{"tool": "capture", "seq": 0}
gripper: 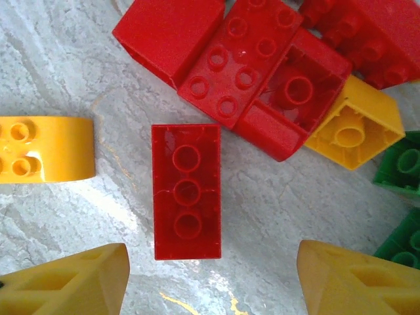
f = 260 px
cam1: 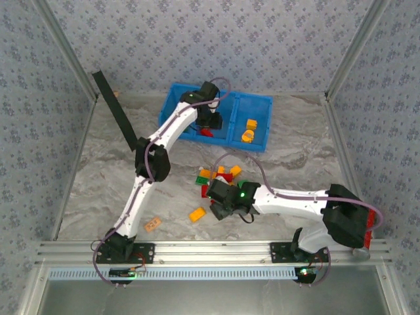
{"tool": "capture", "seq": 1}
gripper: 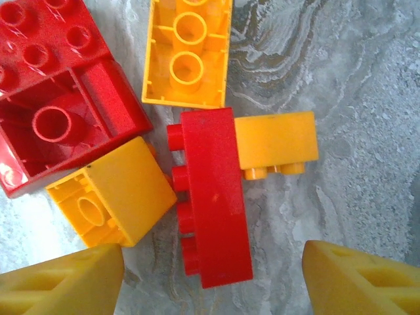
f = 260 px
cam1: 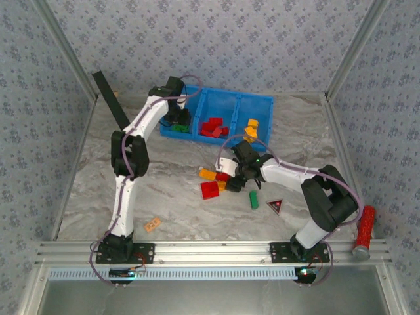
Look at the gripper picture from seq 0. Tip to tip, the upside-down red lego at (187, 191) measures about 6.3 centimeters.
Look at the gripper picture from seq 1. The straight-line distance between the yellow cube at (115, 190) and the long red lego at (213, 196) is 3.3 centimeters.
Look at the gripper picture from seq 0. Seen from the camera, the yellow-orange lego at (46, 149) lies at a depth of 12.0 centimeters.
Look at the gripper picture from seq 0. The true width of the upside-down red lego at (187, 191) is 3.1 centimeters.
